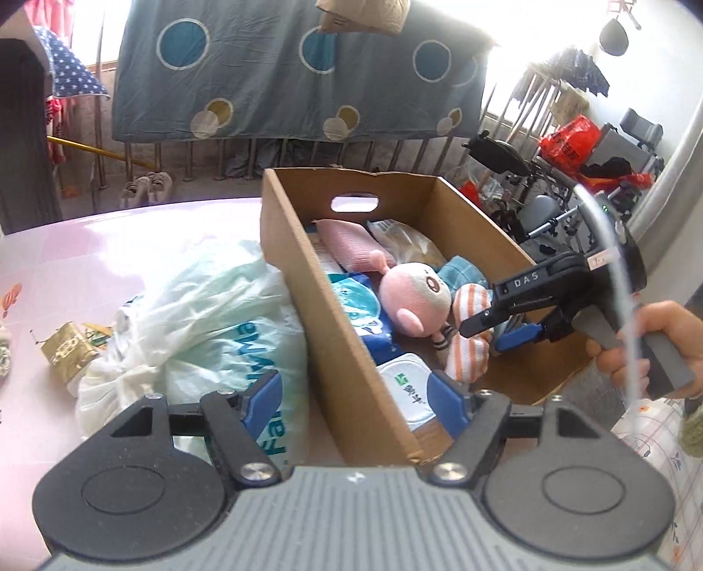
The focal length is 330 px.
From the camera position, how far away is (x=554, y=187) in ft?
4.996

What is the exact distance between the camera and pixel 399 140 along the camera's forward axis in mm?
1566

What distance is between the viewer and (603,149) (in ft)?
4.306

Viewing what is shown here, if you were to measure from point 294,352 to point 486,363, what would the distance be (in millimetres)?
210

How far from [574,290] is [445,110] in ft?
5.156

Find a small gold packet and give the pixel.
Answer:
(68,352)

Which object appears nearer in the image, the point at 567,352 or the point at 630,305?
the point at 630,305

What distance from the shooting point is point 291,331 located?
0.913 feet

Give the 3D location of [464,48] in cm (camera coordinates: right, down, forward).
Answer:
(53.8, -122.1, 118.1)

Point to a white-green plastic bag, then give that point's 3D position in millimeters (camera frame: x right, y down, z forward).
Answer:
(198, 334), at (-120, 27, 232)

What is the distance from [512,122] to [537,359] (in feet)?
6.012

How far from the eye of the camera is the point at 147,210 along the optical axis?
1.501ft

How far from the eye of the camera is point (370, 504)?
5.1 cm

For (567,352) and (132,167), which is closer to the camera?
(567,352)

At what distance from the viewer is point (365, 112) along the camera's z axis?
4.402 feet

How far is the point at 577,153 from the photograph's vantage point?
1.178 meters

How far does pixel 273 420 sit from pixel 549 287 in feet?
0.771

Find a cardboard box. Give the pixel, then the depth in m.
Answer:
(308, 281), 0.285 m

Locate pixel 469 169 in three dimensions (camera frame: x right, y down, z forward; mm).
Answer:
(666, -751, 1708)

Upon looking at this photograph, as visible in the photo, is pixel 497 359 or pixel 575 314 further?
pixel 497 359
